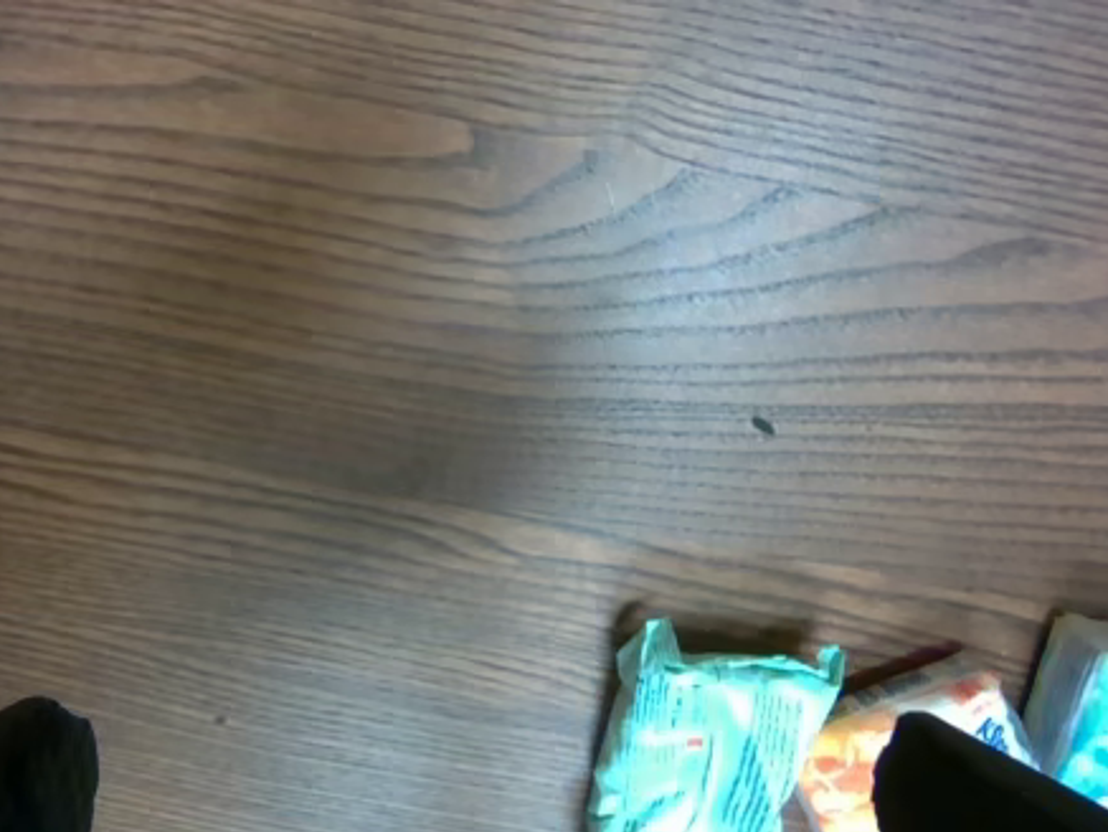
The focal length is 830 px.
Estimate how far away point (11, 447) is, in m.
0.279
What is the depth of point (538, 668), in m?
0.296
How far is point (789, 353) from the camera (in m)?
0.268
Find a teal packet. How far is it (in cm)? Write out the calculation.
Pixel: (718, 714)
Edges: (600, 758), (790, 794)
Size in pixels = sqrt((790 - 600)^2 + (794 - 758)^2) = 193 px
True size: about 6.4 cm
Depth = focal length * true size / size in pixels = 830 * 6.4 / 193 = 27.5 cm
